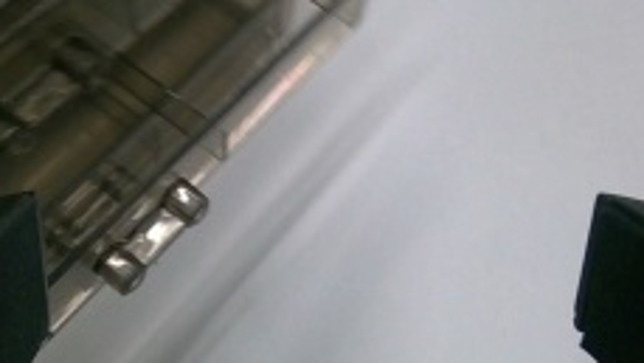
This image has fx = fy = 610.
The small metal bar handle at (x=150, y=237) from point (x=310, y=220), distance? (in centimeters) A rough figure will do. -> 8 centimeters
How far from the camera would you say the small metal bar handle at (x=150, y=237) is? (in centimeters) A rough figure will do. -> 16 centimeters
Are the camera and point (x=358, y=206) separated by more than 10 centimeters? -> yes
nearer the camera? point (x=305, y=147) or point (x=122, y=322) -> point (x=122, y=322)
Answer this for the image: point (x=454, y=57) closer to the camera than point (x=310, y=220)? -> no
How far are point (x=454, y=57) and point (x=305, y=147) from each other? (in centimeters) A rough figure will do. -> 8 centimeters
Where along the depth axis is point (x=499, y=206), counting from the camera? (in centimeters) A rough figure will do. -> 25 centimeters
